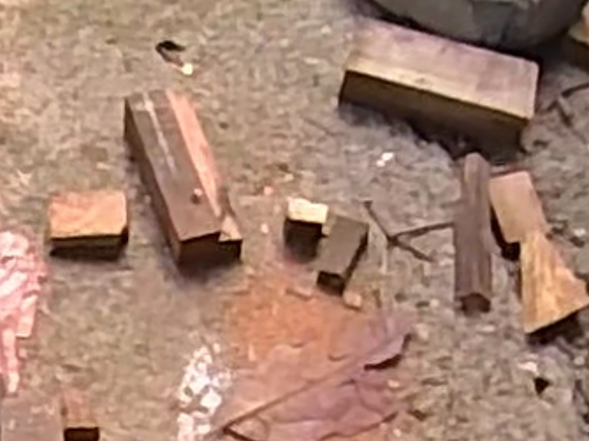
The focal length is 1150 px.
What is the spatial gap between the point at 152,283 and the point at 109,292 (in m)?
0.033

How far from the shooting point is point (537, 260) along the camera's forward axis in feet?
2.953

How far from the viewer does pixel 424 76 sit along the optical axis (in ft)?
3.125

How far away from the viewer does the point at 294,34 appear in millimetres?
1022

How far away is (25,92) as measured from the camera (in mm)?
949

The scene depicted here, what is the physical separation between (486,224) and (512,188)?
4.3cm

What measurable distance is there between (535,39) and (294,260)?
28.2 centimetres

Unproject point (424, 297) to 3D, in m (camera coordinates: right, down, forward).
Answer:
(0.097, 0.059, 0.881)

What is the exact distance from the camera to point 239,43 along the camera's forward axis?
3.310 ft

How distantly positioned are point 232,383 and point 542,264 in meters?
0.257

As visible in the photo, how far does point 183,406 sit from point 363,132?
29.8cm

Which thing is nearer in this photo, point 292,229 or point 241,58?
point 292,229

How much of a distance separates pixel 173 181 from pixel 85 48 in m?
0.195

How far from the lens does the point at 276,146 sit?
3.118 feet

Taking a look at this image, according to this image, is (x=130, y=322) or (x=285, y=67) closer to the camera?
(x=130, y=322)

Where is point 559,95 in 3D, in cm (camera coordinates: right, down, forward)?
(22.4, -10.5, 102.2)

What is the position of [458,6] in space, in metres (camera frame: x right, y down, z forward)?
(0.132, -0.175, 0.982)

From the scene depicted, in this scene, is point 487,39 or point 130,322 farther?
point 487,39

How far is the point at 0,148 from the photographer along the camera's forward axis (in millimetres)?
910

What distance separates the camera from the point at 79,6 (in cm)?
101.0

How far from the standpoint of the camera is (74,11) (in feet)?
3.298
